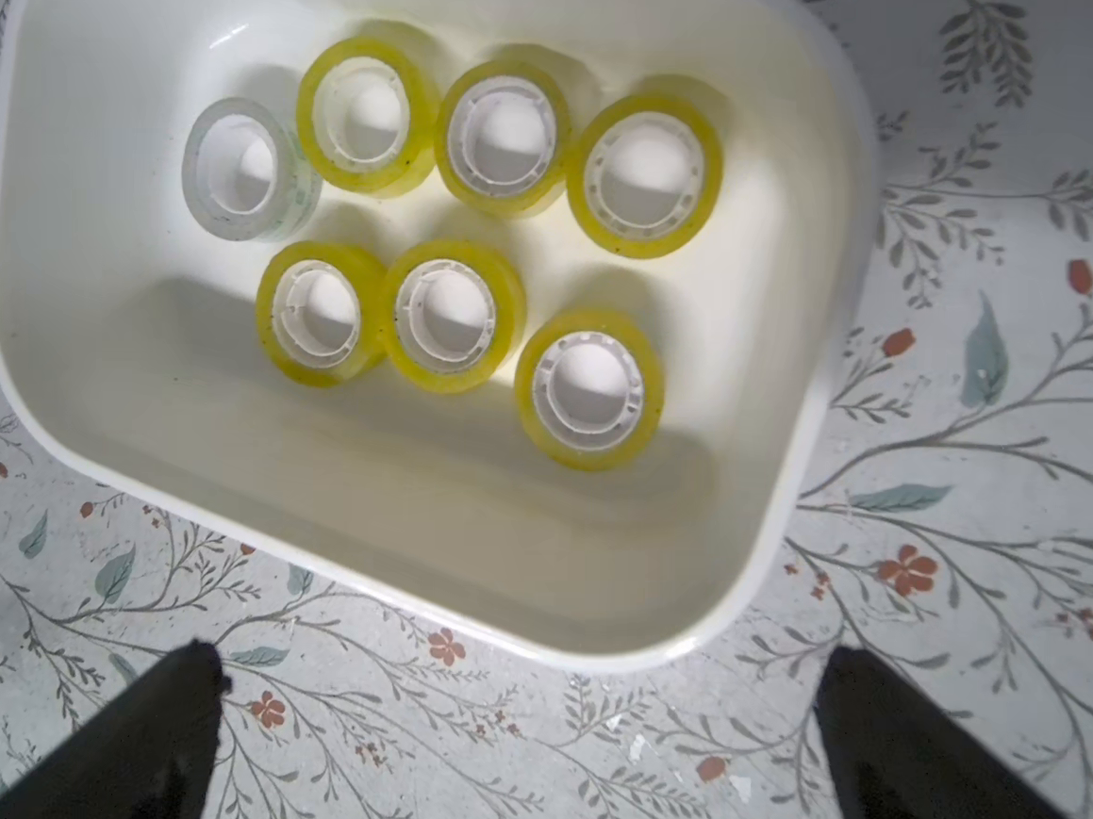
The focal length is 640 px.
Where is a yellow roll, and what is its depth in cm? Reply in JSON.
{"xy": [369, 102], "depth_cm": 23.0}
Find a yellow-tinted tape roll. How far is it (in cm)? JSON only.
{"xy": [319, 310], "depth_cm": 24.2}
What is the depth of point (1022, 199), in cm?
18.6
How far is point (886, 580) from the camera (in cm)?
20.4
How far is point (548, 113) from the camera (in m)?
0.20
